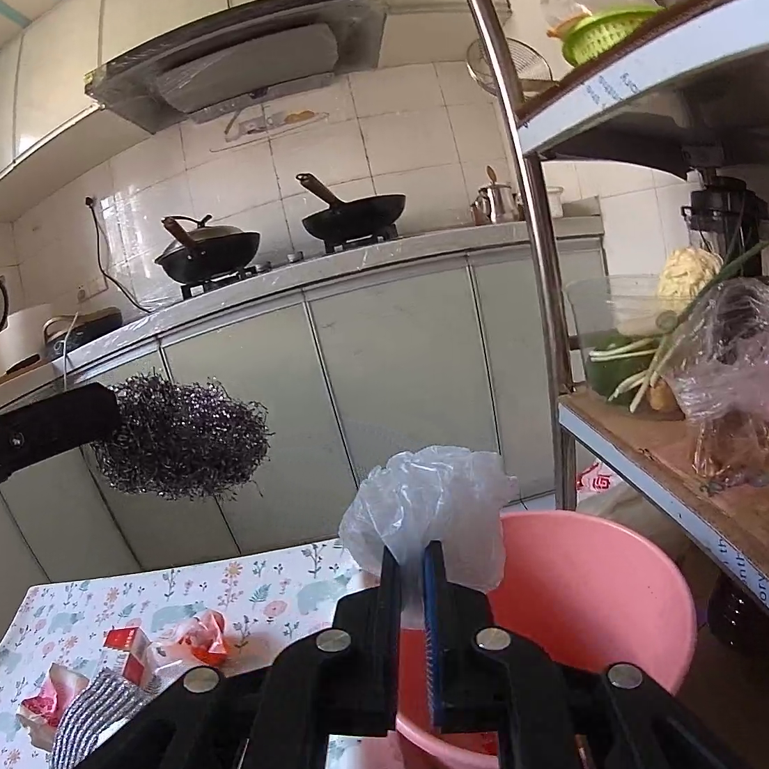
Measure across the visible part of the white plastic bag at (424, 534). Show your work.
Actual span ≈ 5.3 cm
Edge pixels: (371, 572), (508, 476)
Span in the image = sqrt((508 - 371)^2 + (572 - 476)^2) = 167 px
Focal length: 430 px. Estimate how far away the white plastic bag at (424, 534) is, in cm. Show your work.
Distance from the camera = focal length * actual span / span in the image = 430 * 5.3 / 167 = 13.6 cm
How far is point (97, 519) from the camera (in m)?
1.003
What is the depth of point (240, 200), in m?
1.290
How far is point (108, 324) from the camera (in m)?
1.071
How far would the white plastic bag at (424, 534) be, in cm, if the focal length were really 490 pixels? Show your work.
Distance from the camera = focal length * actual span / span in the image = 490 * 5.3 / 167 = 15.6 cm
